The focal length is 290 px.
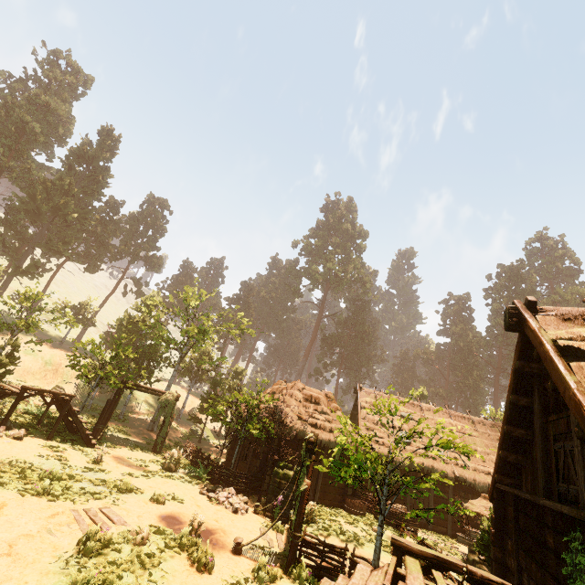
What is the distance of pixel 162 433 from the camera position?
1916 centimetres

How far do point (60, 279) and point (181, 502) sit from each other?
294ft

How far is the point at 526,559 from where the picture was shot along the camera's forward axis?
21.1 feet

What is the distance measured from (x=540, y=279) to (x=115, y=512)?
83.7 m

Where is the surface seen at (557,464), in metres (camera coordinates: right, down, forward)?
(5.66, 3.69, 6.26)

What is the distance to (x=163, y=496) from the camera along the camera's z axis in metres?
11.0

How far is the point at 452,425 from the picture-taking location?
22703 millimetres

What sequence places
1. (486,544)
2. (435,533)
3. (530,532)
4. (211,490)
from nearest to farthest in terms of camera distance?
(530,532) < (486,544) < (211,490) < (435,533)

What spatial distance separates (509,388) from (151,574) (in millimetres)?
9810

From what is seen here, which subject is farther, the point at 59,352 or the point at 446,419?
the point at 59,352

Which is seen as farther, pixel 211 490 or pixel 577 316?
pixel 211 490

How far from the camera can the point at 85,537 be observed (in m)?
6.82

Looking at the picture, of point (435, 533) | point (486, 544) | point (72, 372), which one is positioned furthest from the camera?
point (72, 372)

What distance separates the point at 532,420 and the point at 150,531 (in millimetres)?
10732

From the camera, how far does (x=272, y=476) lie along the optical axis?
43.6 feet

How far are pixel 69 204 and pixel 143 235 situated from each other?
1319 cm

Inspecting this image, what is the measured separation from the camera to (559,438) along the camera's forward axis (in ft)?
20.6

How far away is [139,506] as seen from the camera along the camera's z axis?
992 cm

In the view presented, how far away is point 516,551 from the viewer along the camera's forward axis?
691 cm

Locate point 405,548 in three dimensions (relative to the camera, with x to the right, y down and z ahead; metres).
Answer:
(2.01, 4.55, 5.20)

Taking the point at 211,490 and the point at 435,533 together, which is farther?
the point at 435,533

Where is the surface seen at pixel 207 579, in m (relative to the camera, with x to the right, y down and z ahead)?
(-2.06, 7.01, 7.13)

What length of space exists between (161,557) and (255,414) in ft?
36.3
